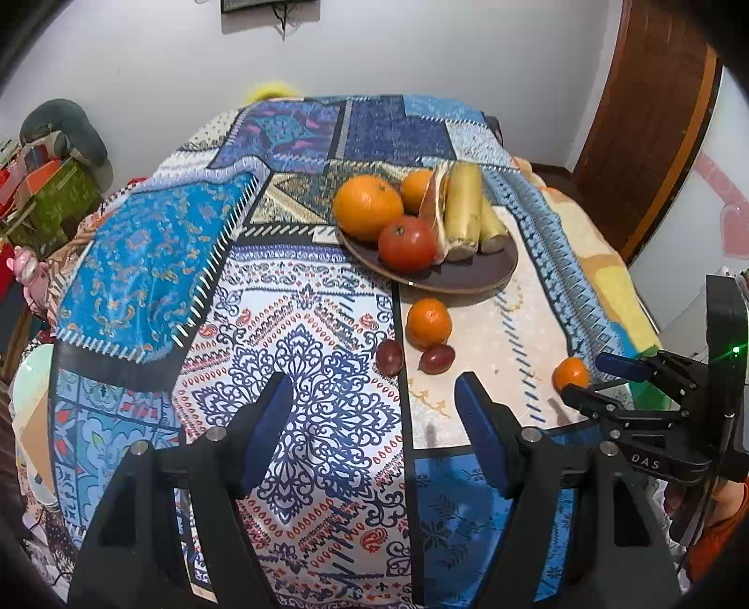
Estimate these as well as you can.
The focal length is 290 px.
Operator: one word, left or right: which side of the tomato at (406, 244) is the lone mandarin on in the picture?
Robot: right
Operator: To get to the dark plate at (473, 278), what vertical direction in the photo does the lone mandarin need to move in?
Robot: up
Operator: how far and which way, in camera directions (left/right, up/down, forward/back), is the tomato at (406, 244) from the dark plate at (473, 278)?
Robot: left: 2.7 inches, then up: 0.9 inches, then back: 1.4 inches
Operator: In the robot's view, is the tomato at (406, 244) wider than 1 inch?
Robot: yes
